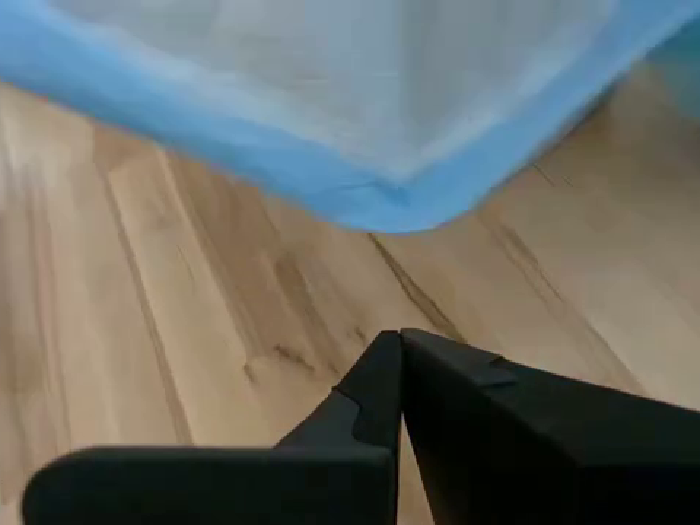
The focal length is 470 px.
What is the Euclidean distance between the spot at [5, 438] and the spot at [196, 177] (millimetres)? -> roughly 221 millimetres
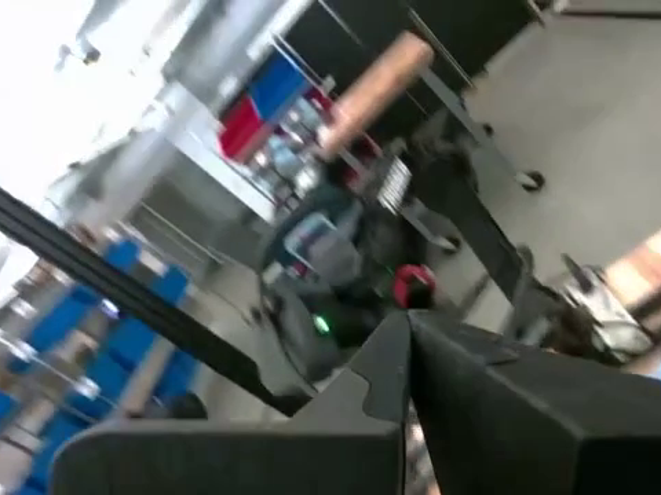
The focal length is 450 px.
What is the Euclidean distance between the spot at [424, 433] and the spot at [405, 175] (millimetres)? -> roughly 421 millimetres
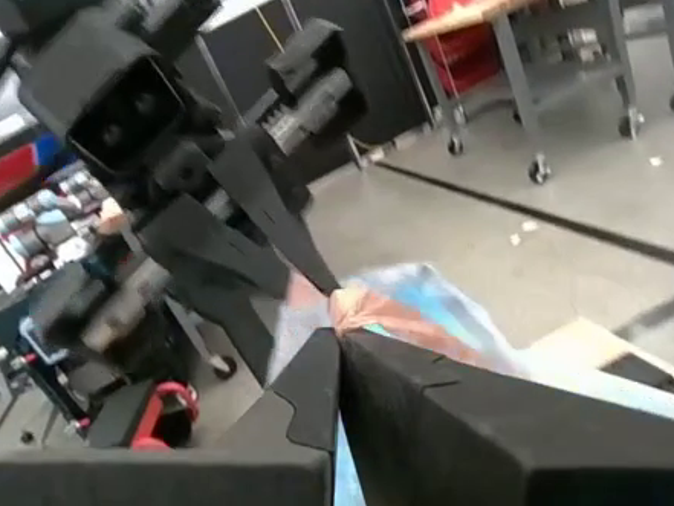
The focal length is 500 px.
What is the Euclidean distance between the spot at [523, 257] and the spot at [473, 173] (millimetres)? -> roughly 1211 millimetres
